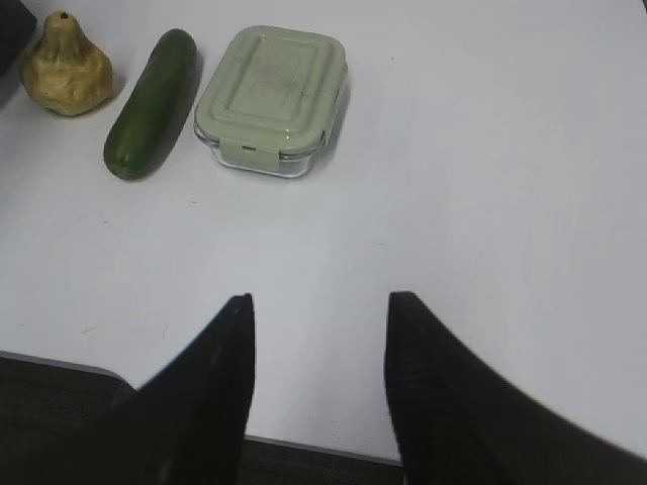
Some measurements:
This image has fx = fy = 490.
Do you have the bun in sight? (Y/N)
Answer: N.
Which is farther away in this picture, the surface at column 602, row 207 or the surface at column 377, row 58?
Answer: The surface at column 377, row 58.
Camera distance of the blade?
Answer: No blade in view, so I can't say.
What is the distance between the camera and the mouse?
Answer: I can't find the mouse in this picture.
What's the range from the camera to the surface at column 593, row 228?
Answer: 41.3 centimeters.
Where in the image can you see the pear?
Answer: column 66, row 71
